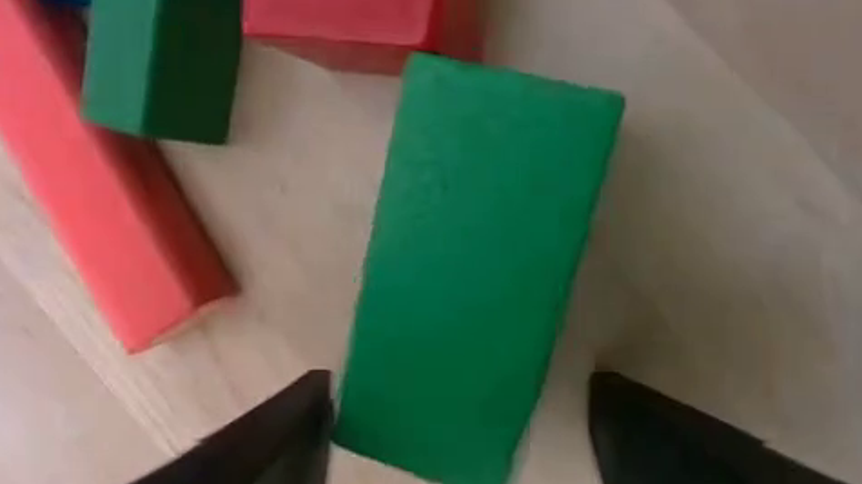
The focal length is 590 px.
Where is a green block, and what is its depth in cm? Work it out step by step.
Position in the image: (505, 135)
Edges: (418, 476), (519, 73)
Size in pixels = √((519 - 418)² + (476 - 73)²) = 415 px
Physical size ≈ 5.8 cm
Distance = focal length · physical size / size in pixels = 590 · 5.8 / 415 = 8.2 cm
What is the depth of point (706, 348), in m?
0.101
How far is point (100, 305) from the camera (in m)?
0.122
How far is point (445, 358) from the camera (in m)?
0.082
